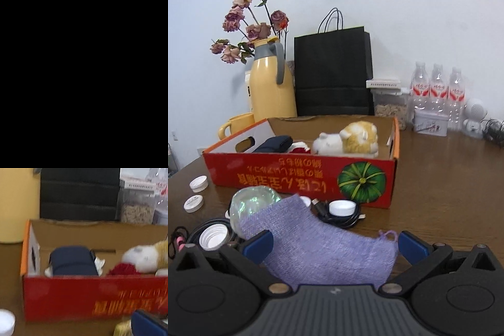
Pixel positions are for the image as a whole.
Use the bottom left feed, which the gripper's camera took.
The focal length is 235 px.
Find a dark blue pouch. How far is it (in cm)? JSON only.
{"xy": [74, 261], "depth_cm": 37.4}
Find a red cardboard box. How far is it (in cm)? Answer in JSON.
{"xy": [121, 295], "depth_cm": 28.4}
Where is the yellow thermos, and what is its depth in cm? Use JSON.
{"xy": [12, 184], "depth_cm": 48.0}
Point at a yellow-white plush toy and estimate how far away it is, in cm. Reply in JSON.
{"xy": [162, 252], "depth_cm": 39.1}
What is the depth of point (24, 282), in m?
0.26
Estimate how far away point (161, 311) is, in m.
0.31
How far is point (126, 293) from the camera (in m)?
0.28
